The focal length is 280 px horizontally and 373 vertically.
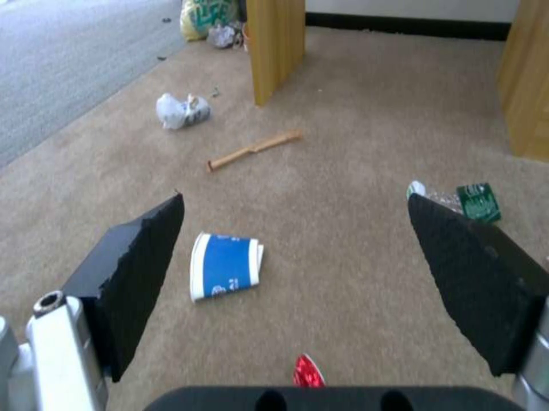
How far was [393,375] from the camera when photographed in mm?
366

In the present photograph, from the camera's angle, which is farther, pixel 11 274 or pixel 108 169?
pixel 108 169

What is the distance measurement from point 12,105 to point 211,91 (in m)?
0.765

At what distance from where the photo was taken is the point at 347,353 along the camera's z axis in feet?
1.276

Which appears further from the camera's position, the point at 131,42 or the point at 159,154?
the point at 131,42

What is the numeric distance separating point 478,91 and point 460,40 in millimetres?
360

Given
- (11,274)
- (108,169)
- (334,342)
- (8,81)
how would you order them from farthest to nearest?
(8,81)
(108,169)
(11,274)
(334,342)

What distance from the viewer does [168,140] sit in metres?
0.778

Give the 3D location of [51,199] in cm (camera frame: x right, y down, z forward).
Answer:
(-54.2, -0.7, 65.9)

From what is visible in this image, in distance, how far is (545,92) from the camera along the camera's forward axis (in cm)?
54.8

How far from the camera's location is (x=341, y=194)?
0.588 metres

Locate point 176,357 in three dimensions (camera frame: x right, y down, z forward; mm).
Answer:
(-146, 172, 406)

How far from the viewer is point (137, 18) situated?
1.676m

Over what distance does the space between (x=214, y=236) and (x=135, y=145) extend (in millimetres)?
412

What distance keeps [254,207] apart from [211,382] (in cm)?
27.8

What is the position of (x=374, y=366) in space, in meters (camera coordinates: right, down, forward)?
(0.137, 0.169, 0.376)

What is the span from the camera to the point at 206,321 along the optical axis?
17.18 inches

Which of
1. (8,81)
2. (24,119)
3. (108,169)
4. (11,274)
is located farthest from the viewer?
(8,81)

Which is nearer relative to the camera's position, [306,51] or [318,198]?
[318,198]

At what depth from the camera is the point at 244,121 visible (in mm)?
806

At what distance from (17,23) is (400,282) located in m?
2.586

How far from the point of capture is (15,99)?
1.056 m

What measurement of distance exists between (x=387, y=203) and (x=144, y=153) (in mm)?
621
